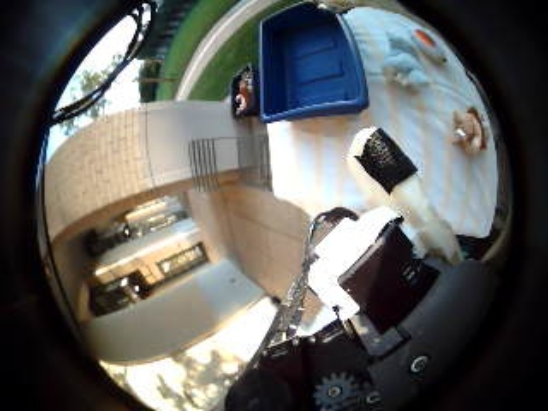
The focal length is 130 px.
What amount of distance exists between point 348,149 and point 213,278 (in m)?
4.389

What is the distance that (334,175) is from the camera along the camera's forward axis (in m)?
0.304

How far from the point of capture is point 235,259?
341.5 centimetres

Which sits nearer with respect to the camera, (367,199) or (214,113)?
(367,199)

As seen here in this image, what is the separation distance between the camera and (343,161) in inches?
10.98

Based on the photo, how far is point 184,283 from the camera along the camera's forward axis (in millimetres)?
3092

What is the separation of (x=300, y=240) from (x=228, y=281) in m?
2.931

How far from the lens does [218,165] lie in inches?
50.38

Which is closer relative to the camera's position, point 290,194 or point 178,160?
point 290,194

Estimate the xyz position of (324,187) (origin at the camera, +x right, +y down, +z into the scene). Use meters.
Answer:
(0.138, -0.039, 0.332)

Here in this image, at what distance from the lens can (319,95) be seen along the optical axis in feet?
0.833

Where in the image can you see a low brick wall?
(103, 163)

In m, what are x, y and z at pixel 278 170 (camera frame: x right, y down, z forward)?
(0.017, -0.106, 0.424)

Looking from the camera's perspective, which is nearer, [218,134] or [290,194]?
[290,194]

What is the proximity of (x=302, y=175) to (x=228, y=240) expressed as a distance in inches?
132.34

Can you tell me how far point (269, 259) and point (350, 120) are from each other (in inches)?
87.64

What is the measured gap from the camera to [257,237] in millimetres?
2155

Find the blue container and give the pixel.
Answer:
[312, 60]

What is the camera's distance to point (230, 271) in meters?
3.559
